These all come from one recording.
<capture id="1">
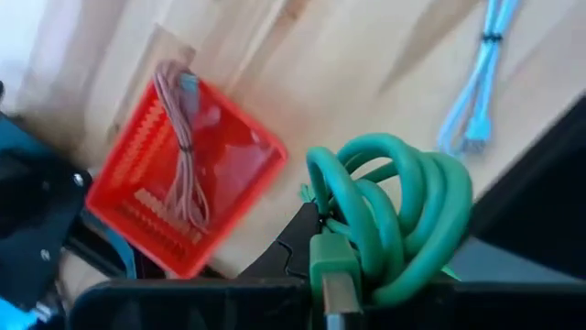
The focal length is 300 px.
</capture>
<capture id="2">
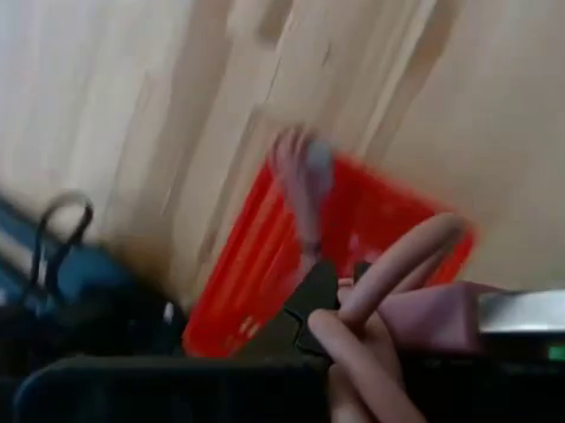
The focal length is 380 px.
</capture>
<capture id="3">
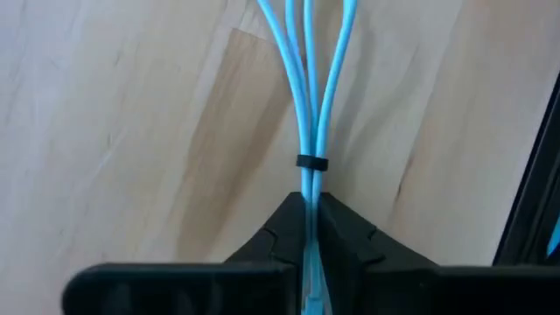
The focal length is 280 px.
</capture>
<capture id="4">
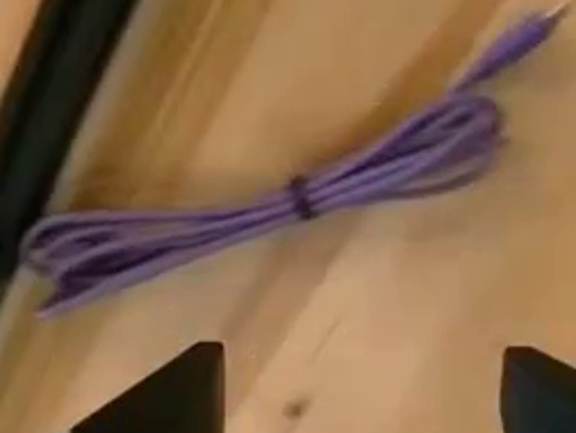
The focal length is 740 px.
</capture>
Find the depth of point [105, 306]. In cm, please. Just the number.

26.5

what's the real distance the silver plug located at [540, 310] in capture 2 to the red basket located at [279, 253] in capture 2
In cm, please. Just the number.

19.8

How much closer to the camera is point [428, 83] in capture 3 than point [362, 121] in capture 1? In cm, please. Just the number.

16.0

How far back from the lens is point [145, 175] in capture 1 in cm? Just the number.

29.3

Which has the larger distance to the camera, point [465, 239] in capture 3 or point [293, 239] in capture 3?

point [465, 239] in capture 3

